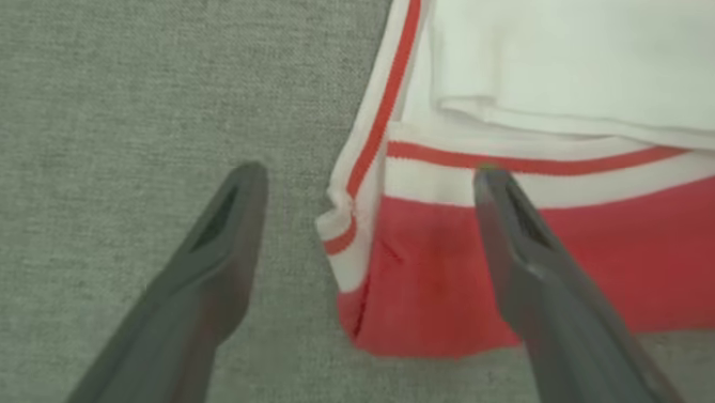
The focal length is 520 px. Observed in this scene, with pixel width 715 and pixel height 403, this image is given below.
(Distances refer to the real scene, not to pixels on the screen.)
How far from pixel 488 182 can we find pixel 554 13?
0.07 metres

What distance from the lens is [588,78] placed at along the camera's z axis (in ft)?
0.44

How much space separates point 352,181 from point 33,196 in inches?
3.11

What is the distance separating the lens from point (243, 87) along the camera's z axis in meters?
0.14

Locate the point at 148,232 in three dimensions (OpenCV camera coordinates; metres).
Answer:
(-0.051, 0.007, 0.128)

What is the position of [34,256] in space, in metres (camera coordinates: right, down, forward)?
(-0.078, 0.013, 0.124)

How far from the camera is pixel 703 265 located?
0.444ft

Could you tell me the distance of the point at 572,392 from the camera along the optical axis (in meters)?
0.07

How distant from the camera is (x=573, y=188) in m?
0.13

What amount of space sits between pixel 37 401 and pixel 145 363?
7.4 centimetres

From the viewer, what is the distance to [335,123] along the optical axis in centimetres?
13.6

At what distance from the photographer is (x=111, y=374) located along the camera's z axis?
66 mm

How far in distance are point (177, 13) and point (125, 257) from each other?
6.7 cm

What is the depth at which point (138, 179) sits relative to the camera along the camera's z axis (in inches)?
5.11

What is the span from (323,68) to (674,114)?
93 mm

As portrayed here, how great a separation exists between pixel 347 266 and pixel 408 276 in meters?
0.01

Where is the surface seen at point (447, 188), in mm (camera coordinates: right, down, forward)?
(22, -3, 128)

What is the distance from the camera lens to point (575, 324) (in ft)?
0.24
